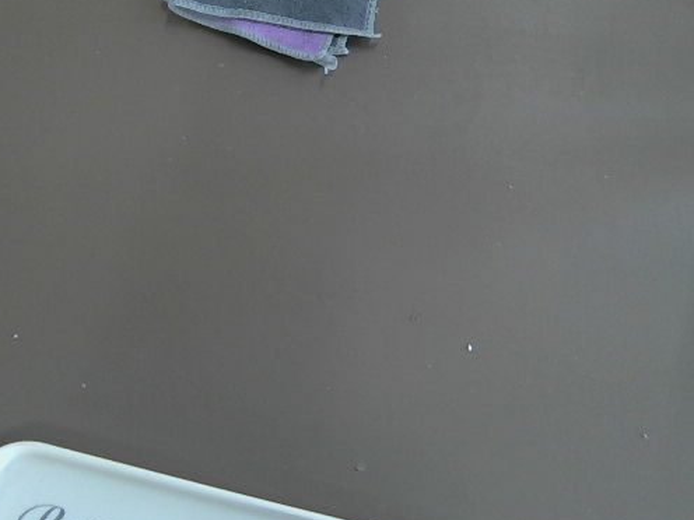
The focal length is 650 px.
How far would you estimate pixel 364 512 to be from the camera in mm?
384

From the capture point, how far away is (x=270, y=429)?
1.275 feet

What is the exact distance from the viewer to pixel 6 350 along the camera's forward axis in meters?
0.39

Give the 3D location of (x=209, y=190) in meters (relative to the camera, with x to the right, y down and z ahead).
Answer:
(-0.086, -0.043, 0.404)

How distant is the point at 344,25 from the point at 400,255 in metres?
0.15

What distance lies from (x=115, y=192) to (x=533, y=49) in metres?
0.28

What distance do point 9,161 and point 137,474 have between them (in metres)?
0.21

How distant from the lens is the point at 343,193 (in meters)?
0.40

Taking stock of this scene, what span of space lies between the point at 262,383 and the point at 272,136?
0.505ft

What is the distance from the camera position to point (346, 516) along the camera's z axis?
1.258 ft

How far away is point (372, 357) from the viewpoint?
0.39 m

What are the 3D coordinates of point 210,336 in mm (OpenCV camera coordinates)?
(-83, 46, 394)

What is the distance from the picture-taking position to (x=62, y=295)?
15.63 inches

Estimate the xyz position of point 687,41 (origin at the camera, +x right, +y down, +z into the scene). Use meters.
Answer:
(0.218, -0.140, 0.413)

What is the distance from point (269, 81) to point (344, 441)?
228 mm

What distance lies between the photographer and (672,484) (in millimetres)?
385

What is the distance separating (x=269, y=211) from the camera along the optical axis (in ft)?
1.32

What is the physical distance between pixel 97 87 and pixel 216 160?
3.59 inches
